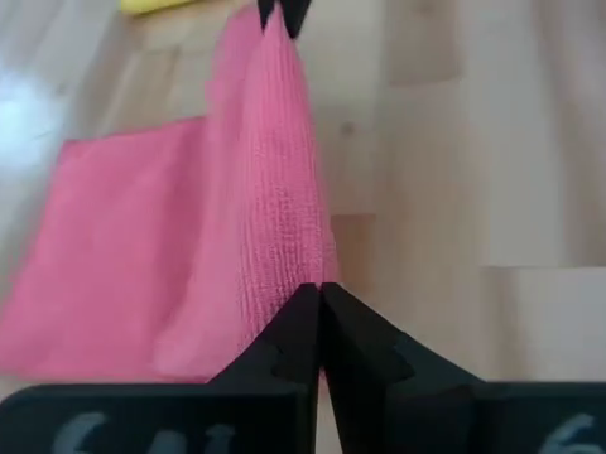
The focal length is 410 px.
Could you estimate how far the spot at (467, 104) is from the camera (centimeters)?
Around 19.3 centimeters.
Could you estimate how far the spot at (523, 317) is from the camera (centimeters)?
Around 14.4 centimeters.
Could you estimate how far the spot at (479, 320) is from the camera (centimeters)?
Around 14.7 centimeters.
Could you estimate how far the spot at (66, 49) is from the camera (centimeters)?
Around 32.1 centimeters.
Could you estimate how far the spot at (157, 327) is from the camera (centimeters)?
Around 17.5 centimeters.
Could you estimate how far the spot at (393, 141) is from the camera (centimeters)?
Around 19.3 centimeters.
